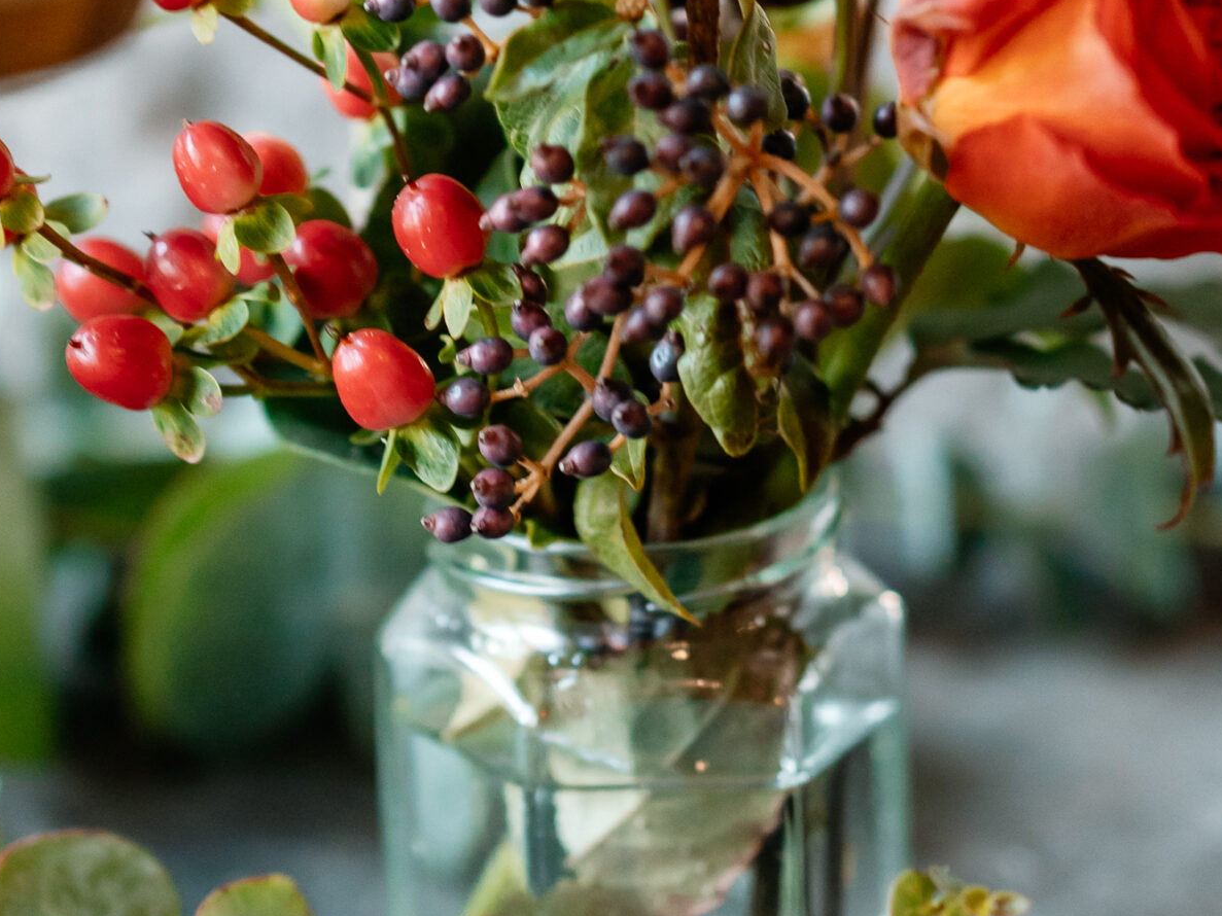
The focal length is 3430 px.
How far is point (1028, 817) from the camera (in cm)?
60.0
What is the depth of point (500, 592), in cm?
46.4
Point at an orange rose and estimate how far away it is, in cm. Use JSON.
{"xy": [1145, 56], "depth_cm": 38.1}
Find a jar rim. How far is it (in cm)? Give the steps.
Pixel: (670, 559)
Endpoints: (433, 570), (839, 522)
Size in the image = √((839 − 433)² + (570 − 522)²) = 409 px
True size ≈ 5.5 cm
Distance from the camera = focal length × true size ÷ size in the image = 3430 × 5.5 ÷ 409 = 46.1 cm
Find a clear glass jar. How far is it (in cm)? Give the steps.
Pixel: (647, 778)
Endpoints: (383, 788), (905, 768)
Size in the image = √((905 − 383)² + (788 − 768)²) = 522 px
True size ≈ 7.1 cm
Distance from the camera = focal length × true size ÷ size in the image = 3430 × 7.1 ÷ 522 = 46.7 cm
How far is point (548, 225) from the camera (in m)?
0.401
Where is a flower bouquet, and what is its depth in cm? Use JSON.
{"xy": [736, 156], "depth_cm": 39.6}
